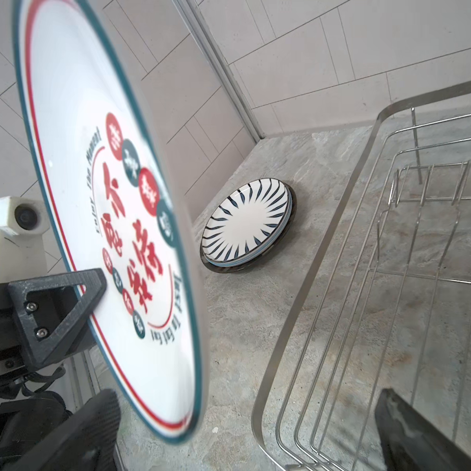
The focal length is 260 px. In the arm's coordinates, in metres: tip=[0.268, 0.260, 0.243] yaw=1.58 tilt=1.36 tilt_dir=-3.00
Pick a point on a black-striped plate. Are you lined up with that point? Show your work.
Black-striped plate: at (246, 222)
Where the gripper would land, going straight down: (236, 405)
Error right in the image ~ -0.090 m (as if seen from straight overhead; perspective puts the point's pixel right of the landing spot)
Error up in the image ~ 0.396 m
Image right, in the arm's axes = (cos(yaw), sin(yaw)) = (cos(1.58), sin(1.58)) = (-0.009, 1.000)
Image up, in the arm's axes = (-sin(yaw), cos(yaw)) = (-1.000, -0.009)
Move = error right * image right + error up * image up = -0.090 * (-0.009, 1.000) + 0.396 * (-1.000, -0.009) = (-0.395, -0.094) m
Goal = tip + move = (0.268, 0.260) + (-0.395, -0.094) = (-0.127, 0.166) m
Distance to move = sqrt((-0.395)**2 + (-0.094)**2) = 0.406 m
Lined up (within 0.02 m)? 0.406 >= 0.02, so no
